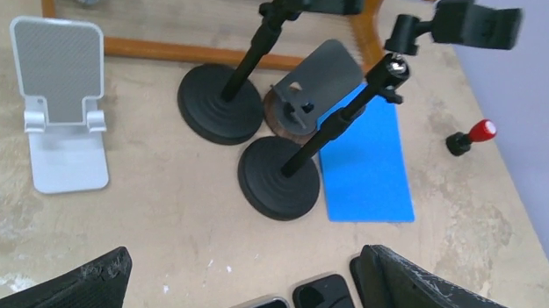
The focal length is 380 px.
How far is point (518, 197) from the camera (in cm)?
72.8
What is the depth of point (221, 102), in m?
0.461
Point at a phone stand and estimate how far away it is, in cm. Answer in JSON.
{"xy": [57, 46], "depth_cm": 29.7}
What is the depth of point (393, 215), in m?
0.553
